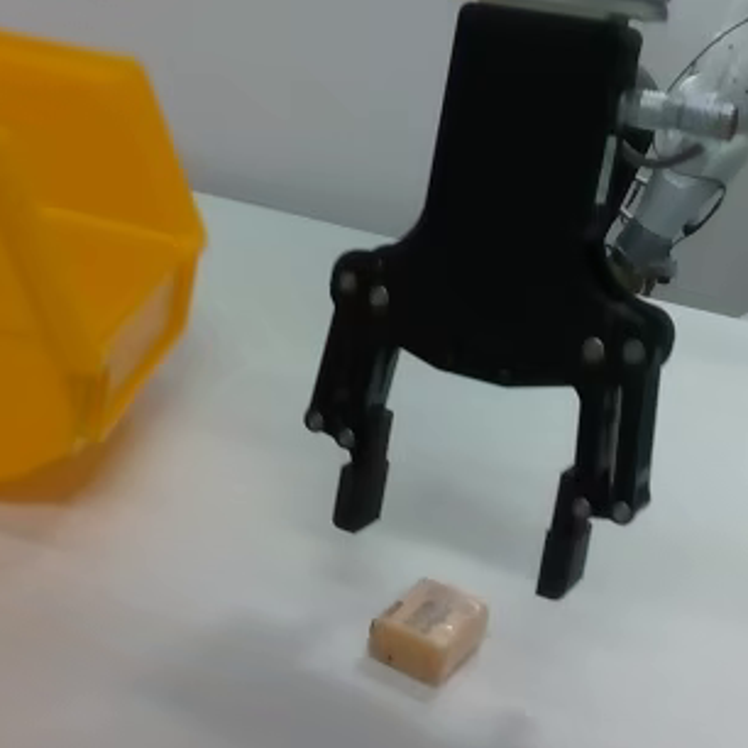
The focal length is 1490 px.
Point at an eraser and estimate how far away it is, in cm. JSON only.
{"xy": [431, 627], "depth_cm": 40.5}
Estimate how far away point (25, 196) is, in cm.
41.5
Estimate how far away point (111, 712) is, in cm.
36.9
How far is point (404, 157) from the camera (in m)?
0.849
